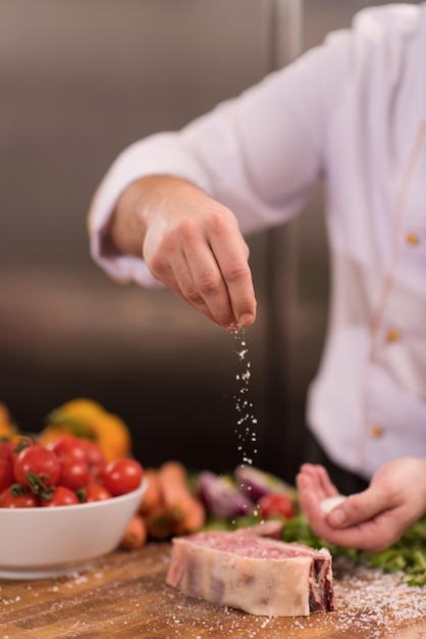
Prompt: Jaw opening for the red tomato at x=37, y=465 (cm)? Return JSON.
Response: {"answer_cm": 3.9}

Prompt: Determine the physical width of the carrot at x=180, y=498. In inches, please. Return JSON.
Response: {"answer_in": 1.2}

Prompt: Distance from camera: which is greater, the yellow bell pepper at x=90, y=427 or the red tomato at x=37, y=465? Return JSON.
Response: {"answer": "yellow bell pepper"}

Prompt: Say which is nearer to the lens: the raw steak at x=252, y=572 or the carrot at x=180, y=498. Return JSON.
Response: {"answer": "raw steak"}

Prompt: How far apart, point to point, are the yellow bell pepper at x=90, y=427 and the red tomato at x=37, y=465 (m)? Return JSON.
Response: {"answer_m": 0.318}

